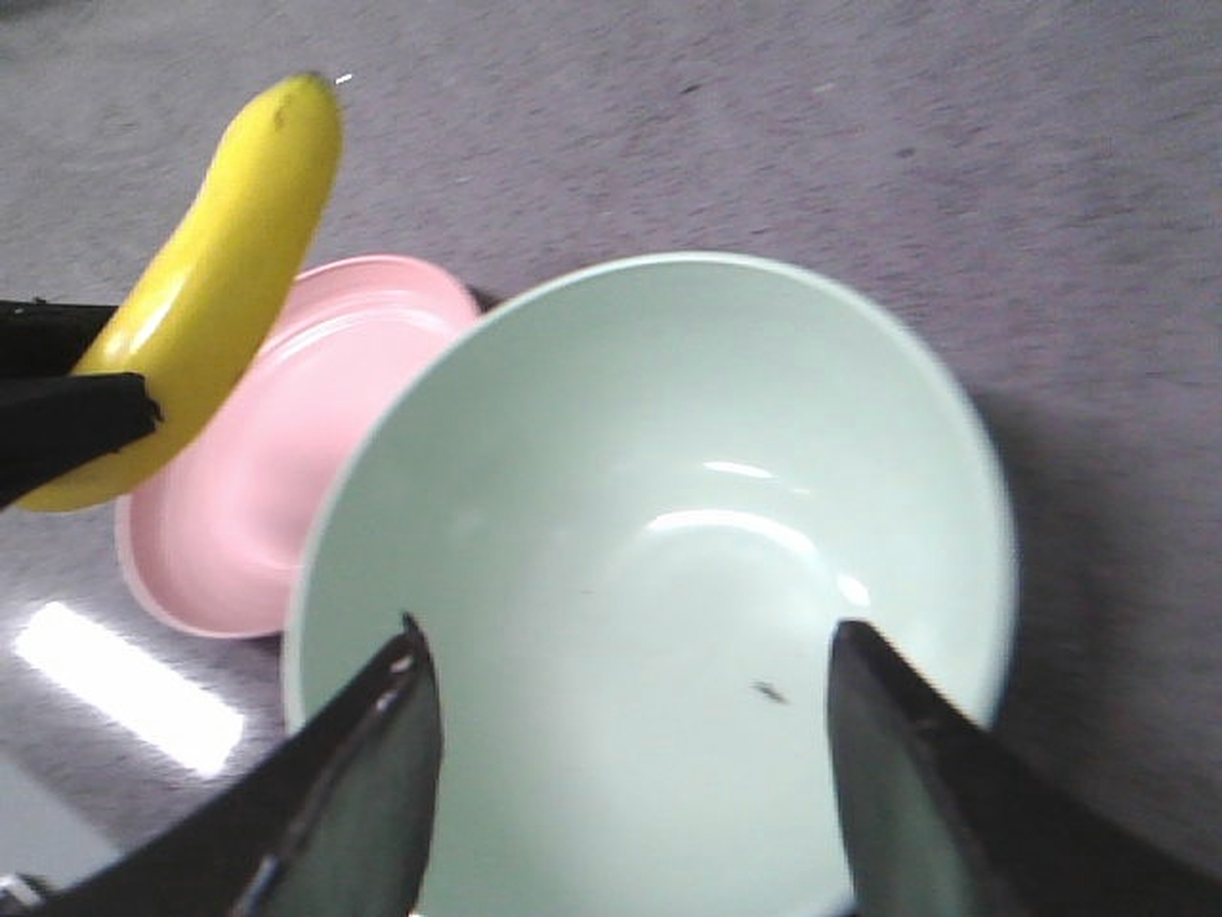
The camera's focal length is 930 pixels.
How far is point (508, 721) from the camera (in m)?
0.303
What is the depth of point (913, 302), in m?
0.362
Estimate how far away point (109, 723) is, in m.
0.412
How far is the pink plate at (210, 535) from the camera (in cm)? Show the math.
True size ≈ 19.4 cm
Opposite edges: (165, 619), (394, 256)
Apparent size = √((394 - 165)² + (619 - 256)²) = 429 px
Distance = focal length · true size / apparent size = 930 · 19.4 / 429 = 42.1 cm
